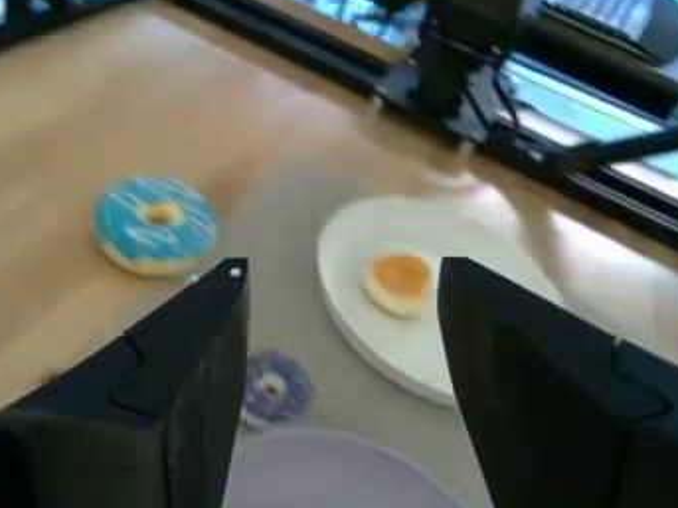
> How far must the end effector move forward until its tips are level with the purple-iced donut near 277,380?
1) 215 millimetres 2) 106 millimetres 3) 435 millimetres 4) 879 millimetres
1
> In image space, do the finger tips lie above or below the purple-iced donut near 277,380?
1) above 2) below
1
